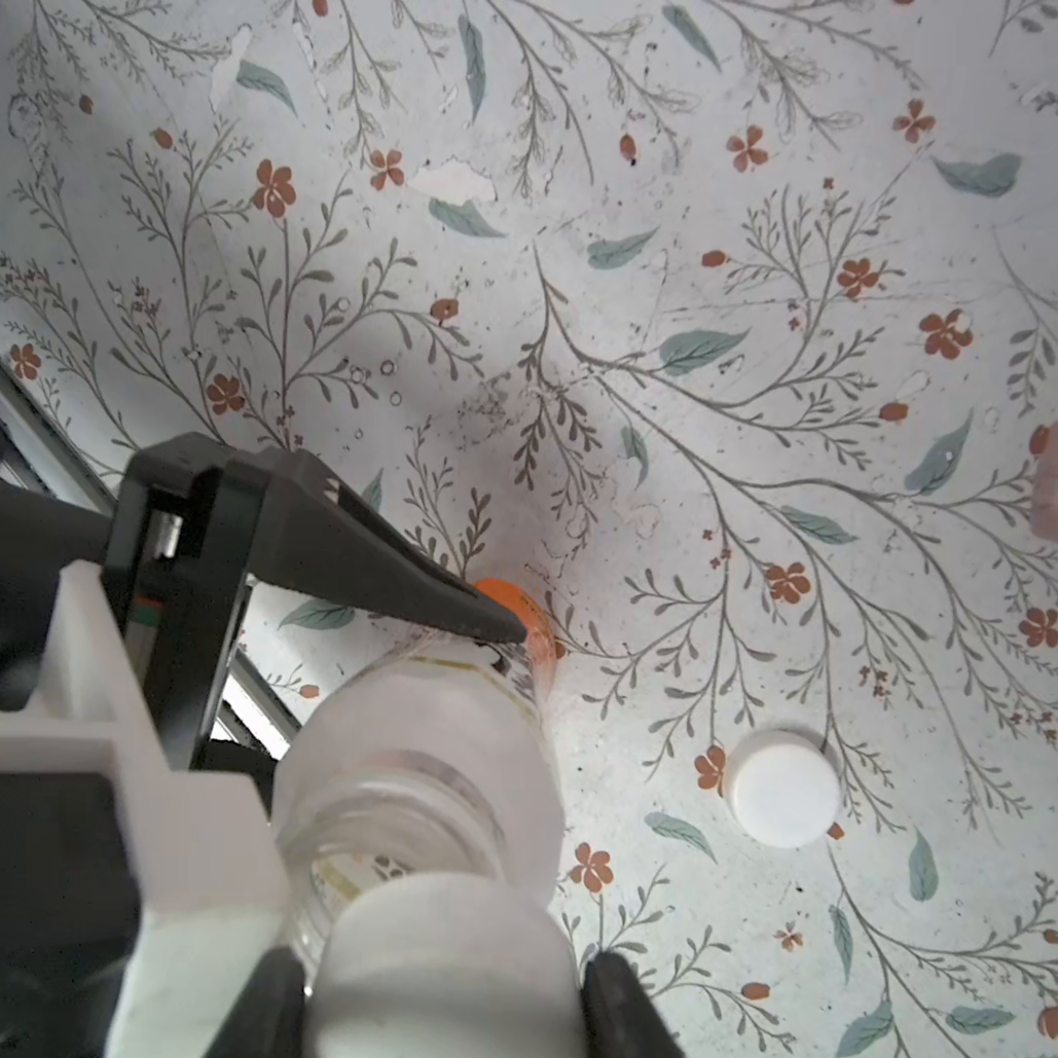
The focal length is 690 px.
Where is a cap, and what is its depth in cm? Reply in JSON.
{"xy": [786, 790], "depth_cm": 25.9}
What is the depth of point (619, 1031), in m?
0.082
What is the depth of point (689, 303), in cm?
25.6
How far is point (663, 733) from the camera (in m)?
0.275
